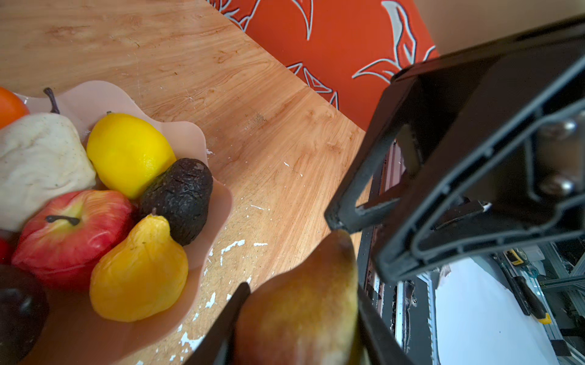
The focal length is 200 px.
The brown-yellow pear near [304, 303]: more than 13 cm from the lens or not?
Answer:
no
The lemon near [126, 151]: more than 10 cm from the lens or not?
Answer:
yes
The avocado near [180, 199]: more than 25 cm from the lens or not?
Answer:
no
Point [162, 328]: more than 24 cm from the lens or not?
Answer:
no
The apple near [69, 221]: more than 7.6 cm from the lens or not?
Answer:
yes
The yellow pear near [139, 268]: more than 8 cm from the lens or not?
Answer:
yes
